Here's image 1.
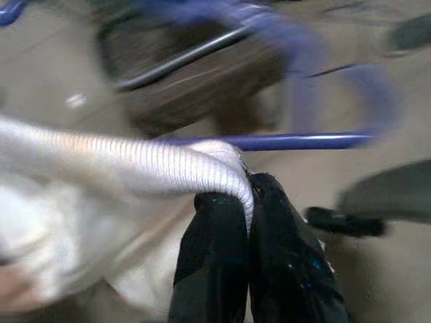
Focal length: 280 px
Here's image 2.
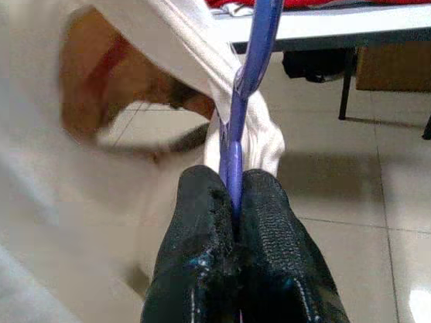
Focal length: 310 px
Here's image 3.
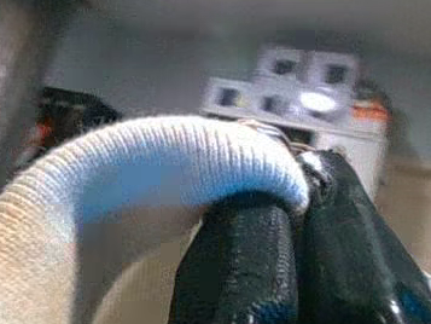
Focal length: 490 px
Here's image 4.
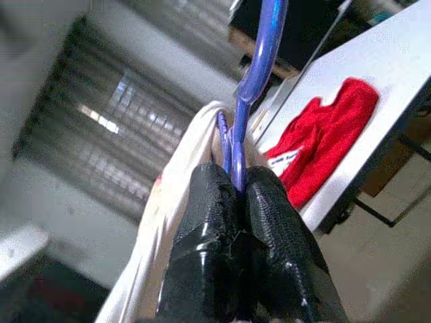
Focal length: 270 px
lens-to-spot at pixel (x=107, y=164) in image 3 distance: 7.4 cm
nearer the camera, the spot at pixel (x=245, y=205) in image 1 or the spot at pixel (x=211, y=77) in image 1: The spot at pixel (x=245, y=205) in image 1
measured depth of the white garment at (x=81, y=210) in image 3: 7.3 cm
